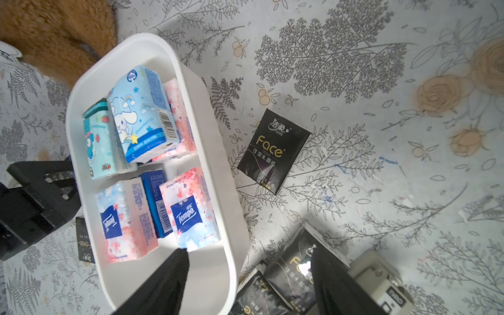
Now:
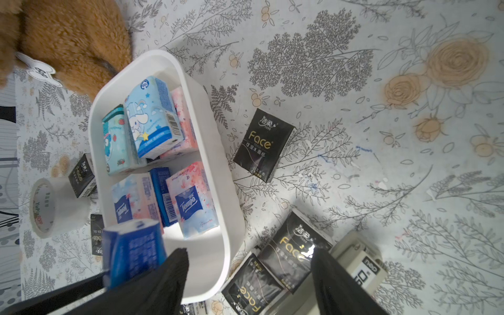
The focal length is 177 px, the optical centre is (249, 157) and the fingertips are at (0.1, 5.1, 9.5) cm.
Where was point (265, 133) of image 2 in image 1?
[276, 139]
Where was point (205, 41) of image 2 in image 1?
[203, 24]
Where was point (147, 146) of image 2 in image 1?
[136, 150]
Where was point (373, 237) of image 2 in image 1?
[393, 259]
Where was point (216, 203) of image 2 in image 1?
[217, 214]
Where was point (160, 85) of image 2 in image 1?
[151, 77]
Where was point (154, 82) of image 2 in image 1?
[143, 74]
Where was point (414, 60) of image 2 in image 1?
[457, 59]
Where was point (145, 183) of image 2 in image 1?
[136, 191]
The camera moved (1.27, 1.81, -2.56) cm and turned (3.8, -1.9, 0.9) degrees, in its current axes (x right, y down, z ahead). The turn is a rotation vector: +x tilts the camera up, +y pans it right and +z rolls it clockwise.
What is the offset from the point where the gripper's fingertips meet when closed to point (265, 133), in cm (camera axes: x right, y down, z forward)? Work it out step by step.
In image 1: (276, 139)
Lens distortion: small
Without the rotation = (276, 139) rotated by (-3.8, 1.9, -0.9) degrees = (282, 150)
Disparity in x = 282 − 265 = 17 px
Pixels from centre = 282 − 249 = 33 px
Depth = (focal length × move right − pixels from centre × move ahead) ÷ disparity = (177 × 1.27 − 33 × (-2.56)) ÷ 17 = (224.79 − (-84.48)) ÷ 17 = 309.27 ÷ 17 = 18.2 cm
Right of the camera ≈ 1.7 cm
Down from the camera ≈ -2.3 cm
Offset = (right, down, depth) − fingertips = (1.7, -2.3, 18.2) − (0.1, 5.1, 9.5) = (1.6, -7.4, 8.7) cm
Between the fingers? no
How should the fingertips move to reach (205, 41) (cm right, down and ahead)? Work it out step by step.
In image 1: (203, 24)
Lens distortion: small
Without the rotation = (203, 24) rotated by (-3.8, 1.9, -0.9) degrees = (209, 43)
Disparity in x = 209 − 205 = 4 px, too small to triangulate
Estimated depth ≈ 24.2 cm
Right of the camera ≈ -6.1 cm
Down from the camera ≈ -14.8 cm
Offset = (right, down, depth) − fingertips = (-6.1, -14.8, 24.2) − (0.1, 5.1, 9.5) = (-6.2, -19.9, 14.7) cm
Between the fingers? no
